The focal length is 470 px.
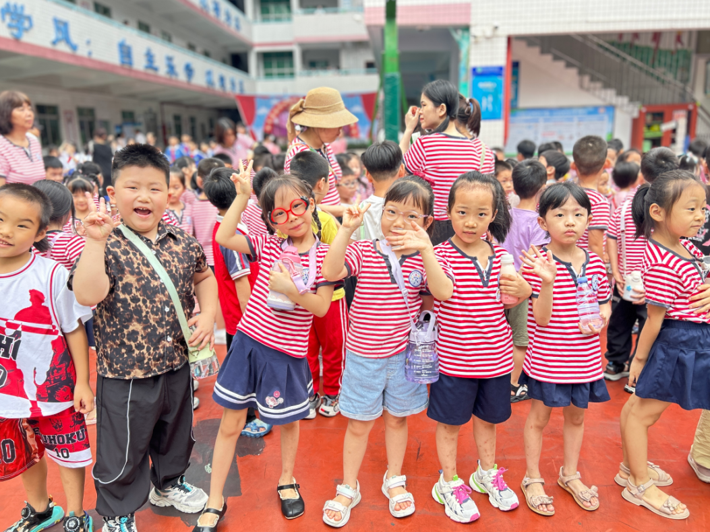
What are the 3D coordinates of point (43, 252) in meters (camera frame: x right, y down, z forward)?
(-1.38, -0.06, 2.09)

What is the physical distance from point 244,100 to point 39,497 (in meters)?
12.3

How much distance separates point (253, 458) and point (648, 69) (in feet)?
46.8

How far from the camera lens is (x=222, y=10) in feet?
65.0

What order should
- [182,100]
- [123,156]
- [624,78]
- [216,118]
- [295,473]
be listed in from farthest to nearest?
[216,118] > [182,100] > [624,78] > [295,473] > [123,156]

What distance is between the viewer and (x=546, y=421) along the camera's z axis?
217 centimetres

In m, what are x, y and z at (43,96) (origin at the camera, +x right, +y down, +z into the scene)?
(-7.98, -4.34, 12.03)

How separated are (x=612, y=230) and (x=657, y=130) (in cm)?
1024

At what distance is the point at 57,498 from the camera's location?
90.8 inches

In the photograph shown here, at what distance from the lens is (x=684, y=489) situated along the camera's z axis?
2262mm

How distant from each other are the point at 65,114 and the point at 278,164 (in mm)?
11856

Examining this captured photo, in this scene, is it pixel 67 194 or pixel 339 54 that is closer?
pixel 67 194

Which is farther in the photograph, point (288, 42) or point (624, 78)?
point (288, 42)

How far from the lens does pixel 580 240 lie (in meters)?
3.04

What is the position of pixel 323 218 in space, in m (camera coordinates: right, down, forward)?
(-0.17, -0.26, 2.56)

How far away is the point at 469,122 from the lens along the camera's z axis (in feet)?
11.6

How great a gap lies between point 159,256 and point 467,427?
2.06 m

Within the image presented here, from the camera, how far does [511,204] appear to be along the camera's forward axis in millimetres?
3437

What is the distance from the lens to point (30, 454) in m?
1.98

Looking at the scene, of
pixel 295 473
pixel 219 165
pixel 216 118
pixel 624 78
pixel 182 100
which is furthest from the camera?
pixel 216 118

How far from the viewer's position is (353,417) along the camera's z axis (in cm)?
203

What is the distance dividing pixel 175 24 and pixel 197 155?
12016 mm

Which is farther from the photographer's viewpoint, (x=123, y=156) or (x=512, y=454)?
(x=512, y=454)
